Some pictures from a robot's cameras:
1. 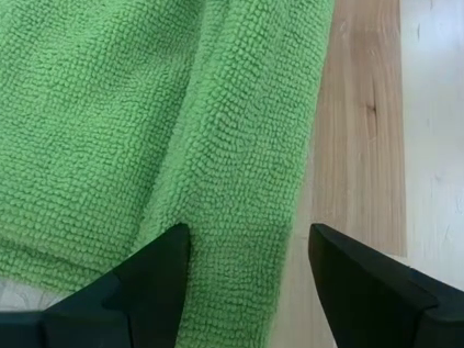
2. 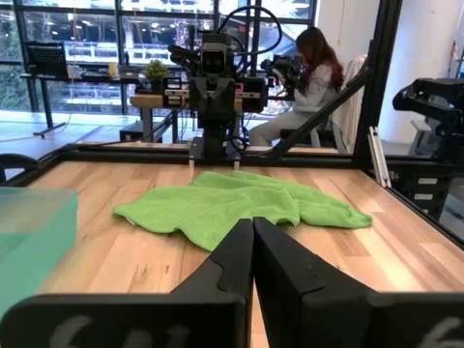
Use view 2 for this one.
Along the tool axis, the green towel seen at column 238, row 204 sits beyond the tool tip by 15.0in.
